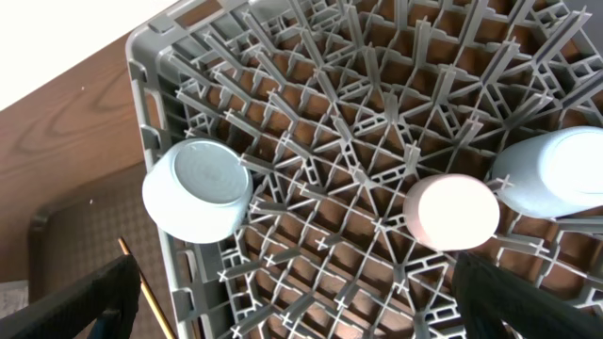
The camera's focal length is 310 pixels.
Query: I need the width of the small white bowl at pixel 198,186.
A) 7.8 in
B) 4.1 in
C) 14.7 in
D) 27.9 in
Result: B)
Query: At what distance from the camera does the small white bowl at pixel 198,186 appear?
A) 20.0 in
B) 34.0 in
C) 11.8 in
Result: C)
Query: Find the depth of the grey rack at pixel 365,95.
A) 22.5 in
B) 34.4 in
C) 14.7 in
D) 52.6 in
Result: C)
